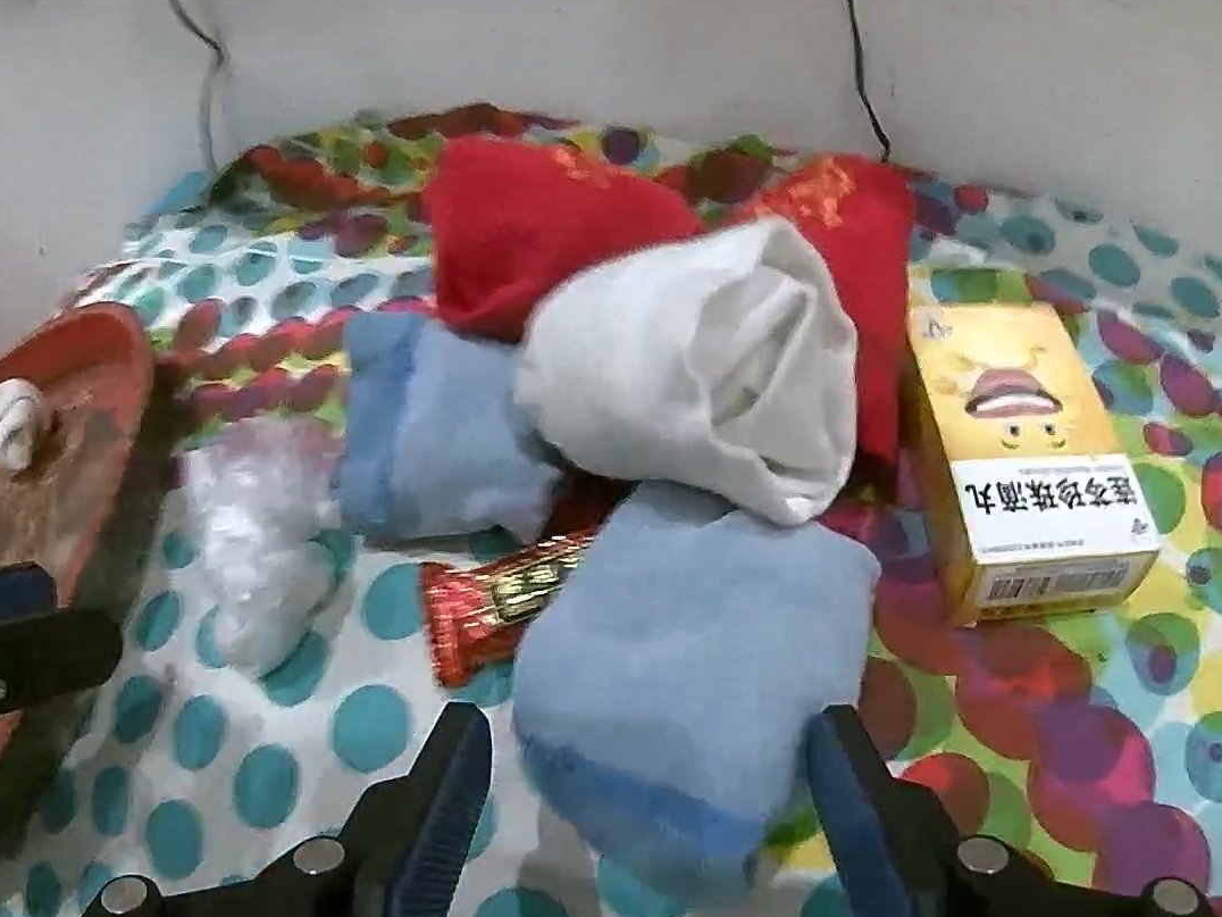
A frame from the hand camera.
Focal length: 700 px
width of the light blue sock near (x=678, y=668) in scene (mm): 53
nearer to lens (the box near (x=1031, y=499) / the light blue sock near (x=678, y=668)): light blue sock
